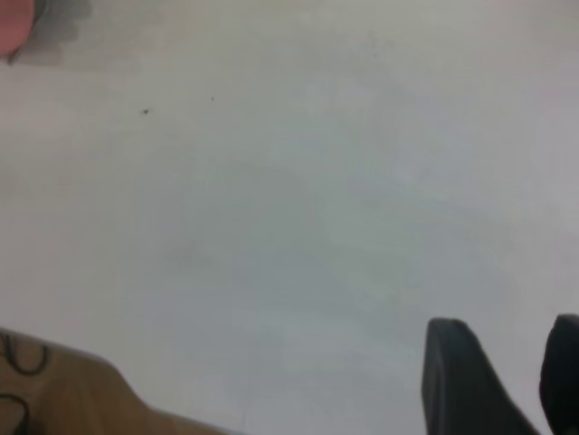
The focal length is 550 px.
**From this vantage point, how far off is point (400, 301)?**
Maybe 45.3 cm.

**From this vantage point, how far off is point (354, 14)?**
Maybe 63.3 cm.

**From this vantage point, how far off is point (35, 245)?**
Maybe 47.9 cm.

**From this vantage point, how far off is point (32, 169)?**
Maybe 51.9 cm.

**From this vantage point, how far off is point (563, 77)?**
Maybe 58.3 cm.

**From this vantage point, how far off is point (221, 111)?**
Maybe 55.7 cm.

